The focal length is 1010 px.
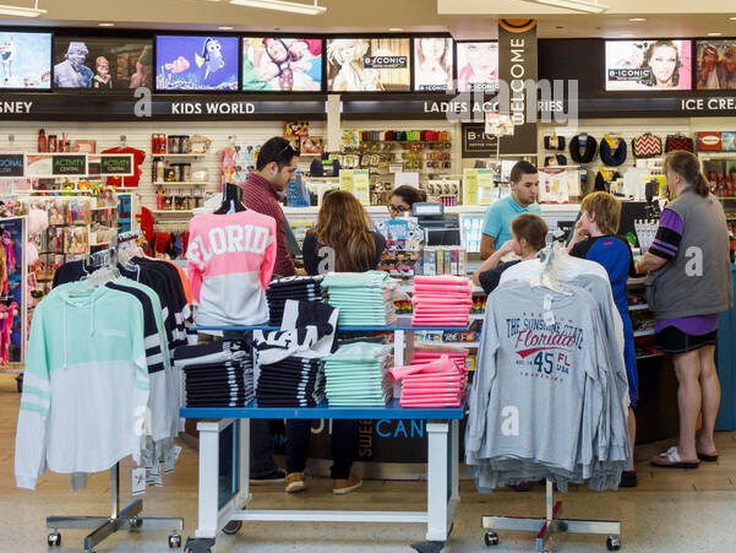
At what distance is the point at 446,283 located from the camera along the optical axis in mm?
4954

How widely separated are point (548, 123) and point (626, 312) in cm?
731

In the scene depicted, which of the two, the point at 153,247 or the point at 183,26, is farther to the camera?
the point at 183,26

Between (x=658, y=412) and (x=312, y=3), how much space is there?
7.90 metres

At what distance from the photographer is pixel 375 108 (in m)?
12.9

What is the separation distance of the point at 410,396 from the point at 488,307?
554 mm

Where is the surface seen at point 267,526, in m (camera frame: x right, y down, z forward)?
(-0.48, 1.22, 5.31)

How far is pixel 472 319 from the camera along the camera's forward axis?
522 cm

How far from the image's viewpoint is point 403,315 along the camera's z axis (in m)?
5.29

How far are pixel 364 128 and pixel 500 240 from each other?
7203 mm

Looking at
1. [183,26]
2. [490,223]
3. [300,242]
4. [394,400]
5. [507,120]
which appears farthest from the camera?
[183,26]

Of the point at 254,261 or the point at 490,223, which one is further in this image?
the point at 490,223

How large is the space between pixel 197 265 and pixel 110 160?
341 inches

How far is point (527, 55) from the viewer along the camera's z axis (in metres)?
11.2

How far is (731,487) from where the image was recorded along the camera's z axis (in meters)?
5.58

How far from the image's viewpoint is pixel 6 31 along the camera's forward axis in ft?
43.6

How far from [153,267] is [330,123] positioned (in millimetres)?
7814

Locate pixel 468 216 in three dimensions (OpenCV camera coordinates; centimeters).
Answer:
(69, -41, 687)

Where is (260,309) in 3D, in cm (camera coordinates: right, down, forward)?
(-52, 15, 514)

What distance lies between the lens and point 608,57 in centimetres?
1208

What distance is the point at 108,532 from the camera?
5198mm

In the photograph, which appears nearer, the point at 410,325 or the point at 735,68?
the point at 410,325

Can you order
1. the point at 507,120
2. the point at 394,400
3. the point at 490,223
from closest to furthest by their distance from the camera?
the point at 394,400
the point at 490,223
the point at 507,120
